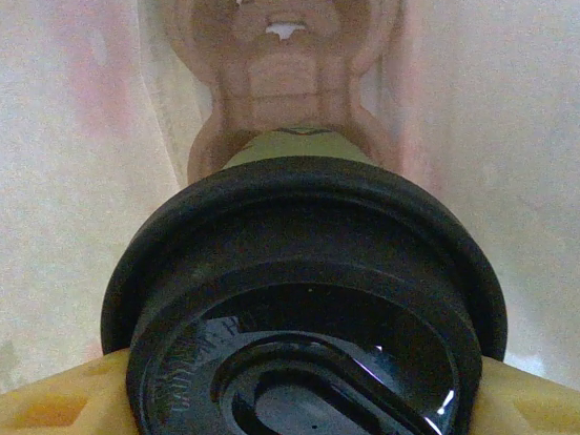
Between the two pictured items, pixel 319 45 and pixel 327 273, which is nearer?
pixel 327 273

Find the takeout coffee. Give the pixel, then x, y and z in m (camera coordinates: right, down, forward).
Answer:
[298, 324], at (0.002, 0.018, 0.071)

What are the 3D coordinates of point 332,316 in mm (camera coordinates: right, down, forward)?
(7, 17, 70)

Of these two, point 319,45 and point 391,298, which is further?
point 319,45

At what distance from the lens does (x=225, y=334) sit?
0.072m

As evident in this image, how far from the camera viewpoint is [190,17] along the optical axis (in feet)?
0.530

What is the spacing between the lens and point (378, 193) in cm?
7.5

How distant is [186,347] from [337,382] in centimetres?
2.8

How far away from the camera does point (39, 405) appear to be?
7.2 cm

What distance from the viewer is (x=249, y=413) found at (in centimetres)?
7.7

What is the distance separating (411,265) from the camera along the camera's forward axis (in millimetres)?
71

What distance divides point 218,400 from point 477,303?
0.056m

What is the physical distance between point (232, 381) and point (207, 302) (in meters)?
0.017

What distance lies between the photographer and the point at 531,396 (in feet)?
0.231

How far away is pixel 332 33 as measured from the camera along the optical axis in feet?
0.534

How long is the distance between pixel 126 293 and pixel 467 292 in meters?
0.071

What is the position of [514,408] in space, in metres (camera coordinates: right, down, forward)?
(0.038, 0.032, 0.067)
